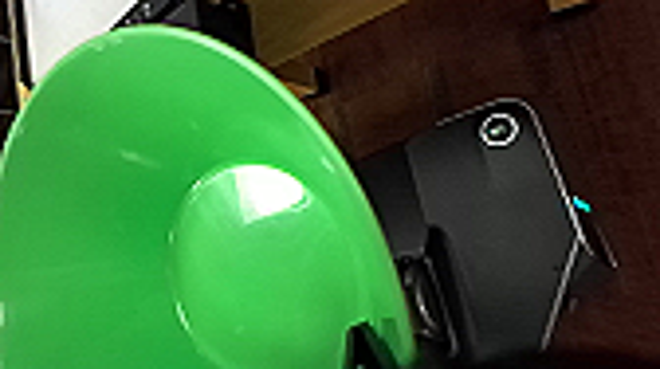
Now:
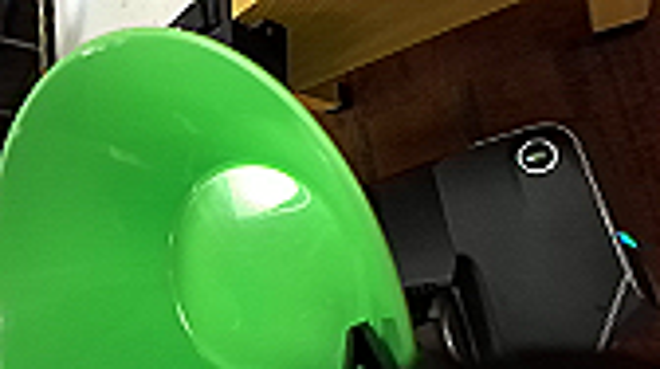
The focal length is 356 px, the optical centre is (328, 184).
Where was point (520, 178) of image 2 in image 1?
[484, 152]
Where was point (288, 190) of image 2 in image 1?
moved
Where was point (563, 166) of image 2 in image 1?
[523, 139]
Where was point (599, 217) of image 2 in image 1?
[554, 185]
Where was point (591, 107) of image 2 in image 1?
[551, 84]
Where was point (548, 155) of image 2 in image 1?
[508, 128]
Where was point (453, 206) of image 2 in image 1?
[424, 181]
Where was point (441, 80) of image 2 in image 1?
[413, 61]
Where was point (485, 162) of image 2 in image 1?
[451, 138]
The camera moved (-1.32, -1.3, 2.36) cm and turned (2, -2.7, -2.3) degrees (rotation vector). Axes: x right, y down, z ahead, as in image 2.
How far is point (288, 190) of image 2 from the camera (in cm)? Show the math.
In image 1: it moved, so can't triangulate
Depth by eye: about 17.3 cm
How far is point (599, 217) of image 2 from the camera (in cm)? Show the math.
In image 1: (554, 185)
Lens distortion: small
Corrected for the turn = (554, 185) rotated by (-2, 2.7, 2.3) degrees = (578, 207)
Parallax in x = 578 - 599 = -21 px
Pixels from centre = 578 - 328 = 250 px
Depth = (focal length * move right - pixels from centre * move ahead) / parallax = (356 * (-1.32) - 250 * 2.36) / (-21) = (-469.92 - 590) / (-21) = -1059.92 / (-21) = 50.5 cm
